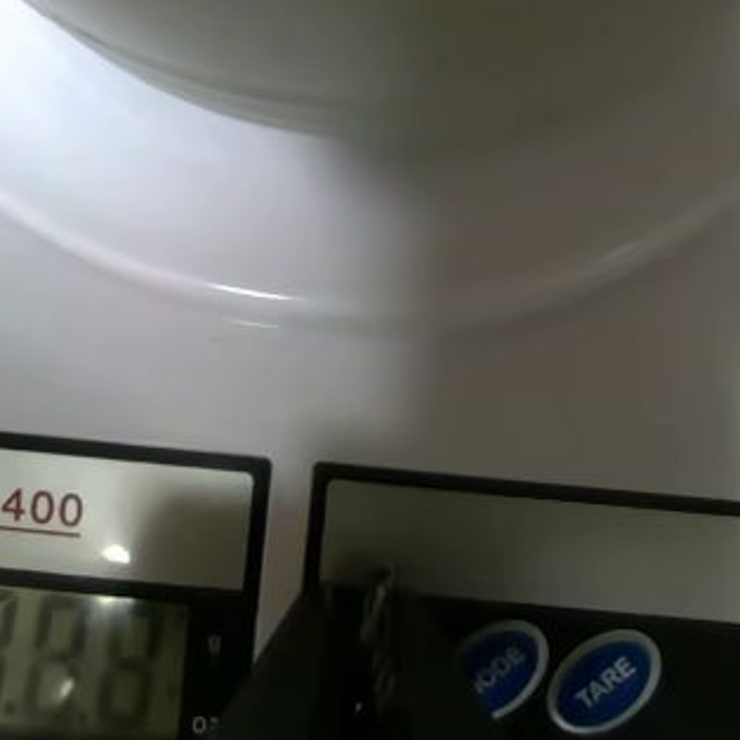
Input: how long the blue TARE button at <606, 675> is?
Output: 0.016 m.
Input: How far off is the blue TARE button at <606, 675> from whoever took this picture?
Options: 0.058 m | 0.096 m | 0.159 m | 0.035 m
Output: 0.096 m
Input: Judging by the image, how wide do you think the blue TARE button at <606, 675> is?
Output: 0.011 m.
